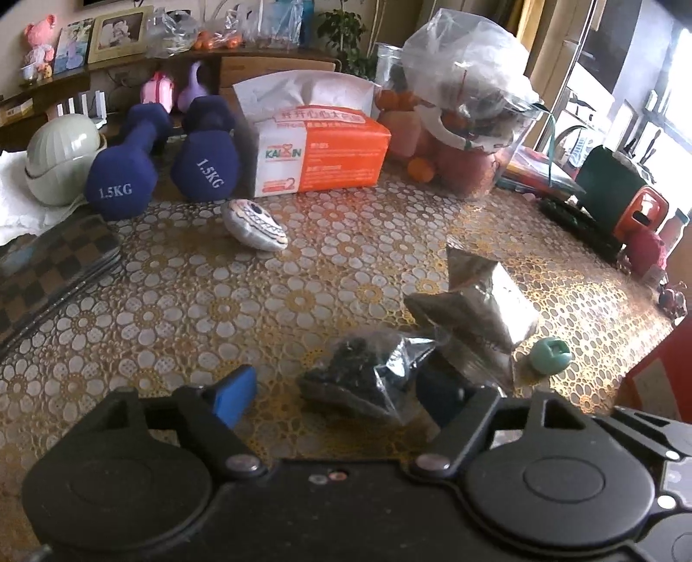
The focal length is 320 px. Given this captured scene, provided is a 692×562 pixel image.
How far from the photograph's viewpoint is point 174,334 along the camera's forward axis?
0.166m

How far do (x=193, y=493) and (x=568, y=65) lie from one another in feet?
5.729

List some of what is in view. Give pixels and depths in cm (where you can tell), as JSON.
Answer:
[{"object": "orange tissue box", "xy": [320, 147], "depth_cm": 24.9}, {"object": "flower-patterned table", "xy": [216, 303], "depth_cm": 18.7}, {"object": "crumpled silver foil pouch", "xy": [476, 303], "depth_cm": 16.0}, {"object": "painted stone", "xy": [255, 225], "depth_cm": 19.4}, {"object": "checkered wallet", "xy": [52, 268]}]

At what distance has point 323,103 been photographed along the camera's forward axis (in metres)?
0.251

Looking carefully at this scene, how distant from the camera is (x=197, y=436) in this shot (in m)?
0.066

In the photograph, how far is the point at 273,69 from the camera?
1078 millimetres

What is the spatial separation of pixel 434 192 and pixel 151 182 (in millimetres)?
291

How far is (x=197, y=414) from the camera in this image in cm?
7.6

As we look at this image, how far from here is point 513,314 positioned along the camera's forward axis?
0.163 meters

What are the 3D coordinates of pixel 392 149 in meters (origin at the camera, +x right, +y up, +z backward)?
(0.062, 0.170, -0.346)

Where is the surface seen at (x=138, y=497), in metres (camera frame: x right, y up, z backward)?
(-0.037, -0.038, -0.043)

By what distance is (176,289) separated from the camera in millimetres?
187

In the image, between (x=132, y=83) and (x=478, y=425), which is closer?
(x=478, y=425)

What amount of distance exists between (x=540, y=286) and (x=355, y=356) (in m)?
0.237

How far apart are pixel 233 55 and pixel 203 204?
47.44 inches

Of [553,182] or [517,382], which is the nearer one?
[517,382]

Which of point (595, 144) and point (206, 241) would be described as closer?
point (206, 241)

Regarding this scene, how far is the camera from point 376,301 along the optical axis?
21.5 centimetres
